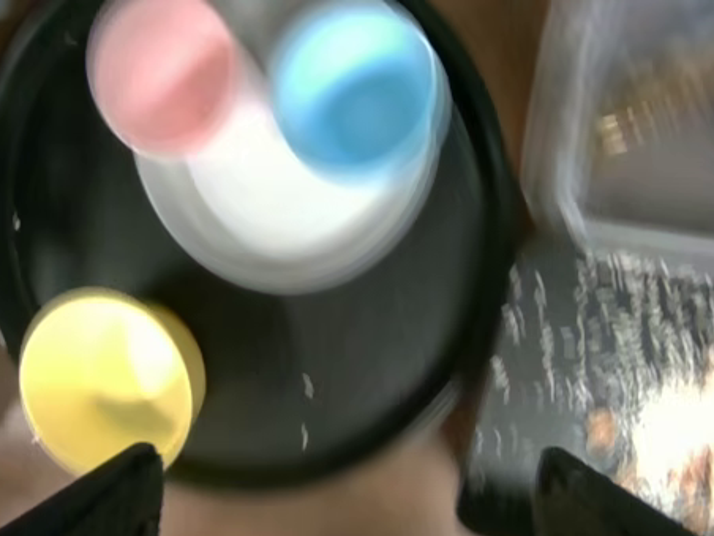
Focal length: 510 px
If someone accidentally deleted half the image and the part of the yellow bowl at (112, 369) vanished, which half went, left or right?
Left.

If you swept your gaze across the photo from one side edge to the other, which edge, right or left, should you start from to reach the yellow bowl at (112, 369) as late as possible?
Right.

